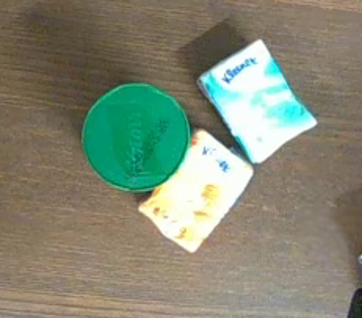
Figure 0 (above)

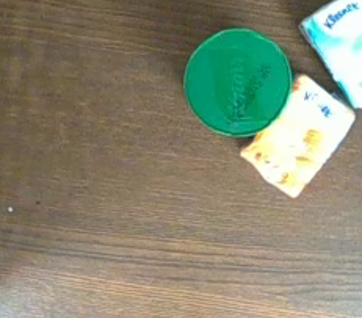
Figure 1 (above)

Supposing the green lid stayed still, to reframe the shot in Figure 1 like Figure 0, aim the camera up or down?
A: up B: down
A

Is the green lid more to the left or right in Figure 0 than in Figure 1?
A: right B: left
B

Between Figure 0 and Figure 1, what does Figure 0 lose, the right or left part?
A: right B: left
B

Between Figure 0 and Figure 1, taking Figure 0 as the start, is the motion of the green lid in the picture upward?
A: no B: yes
B

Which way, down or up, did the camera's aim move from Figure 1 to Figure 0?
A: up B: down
A

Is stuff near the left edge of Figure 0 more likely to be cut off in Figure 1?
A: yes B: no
B

